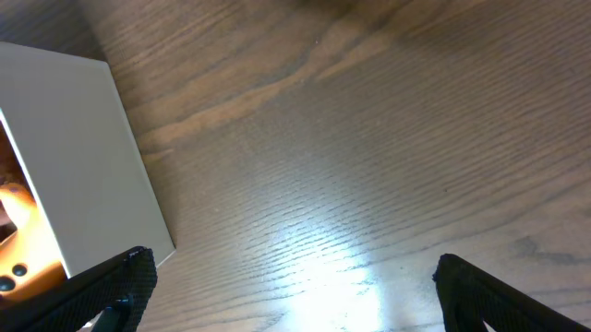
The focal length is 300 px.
Prompt: what's the forward distance to the yellow-orange toy from the fingertips along the tool axis
Options: 2 centimetres | 1 centimetre | 5 centimetres | 11 centimetres
Response: 11 centimetres

